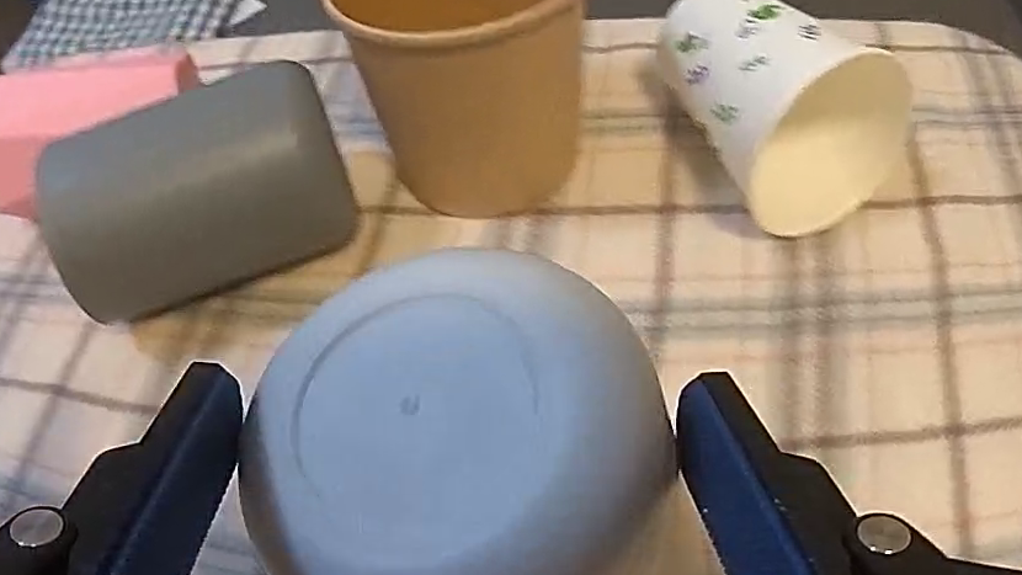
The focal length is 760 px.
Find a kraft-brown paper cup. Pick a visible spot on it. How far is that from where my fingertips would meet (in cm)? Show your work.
Where the fingertips would meet: pixel (468, 386), depth ≈ 12.9 cm
Kraft-brown paper cup: pixel (458, 4), depth ≈ 29.1 cm
Forward = object depth − fingertip depth = 29.1 − 12.9 = 16.2 cm
Right of the fingertips ≈ -0.2 cm
Down from the fingertips ≈ -10.4 cm
Total distance = √(forward² + right² + down²) = √(16.2² + (-0.2)² + (-10.4)²) = 19.3 cm
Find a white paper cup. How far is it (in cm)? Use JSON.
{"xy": [745, 76], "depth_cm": 23.2}
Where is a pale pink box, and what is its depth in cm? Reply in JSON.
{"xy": [27, 110], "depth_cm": 28.0}
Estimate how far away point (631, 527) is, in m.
0.10
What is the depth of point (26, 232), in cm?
31.3
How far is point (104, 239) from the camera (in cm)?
22.8
